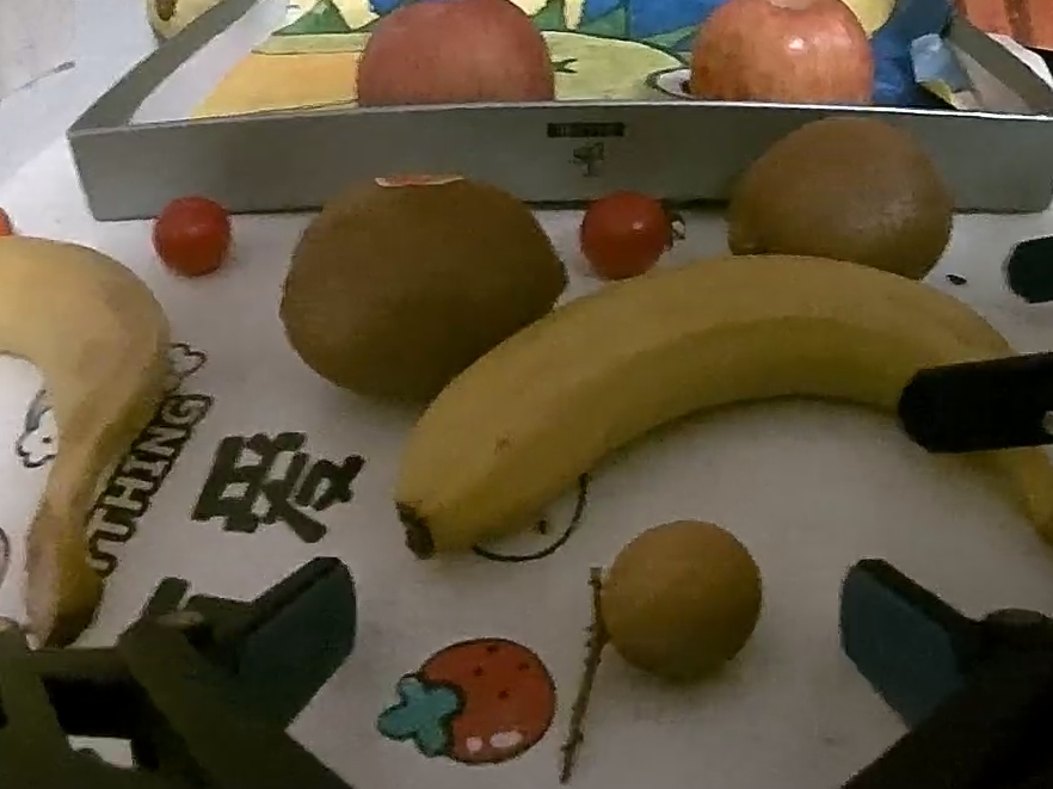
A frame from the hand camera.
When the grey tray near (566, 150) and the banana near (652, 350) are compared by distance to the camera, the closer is the banana.
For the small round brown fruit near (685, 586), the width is 0.03 meters.
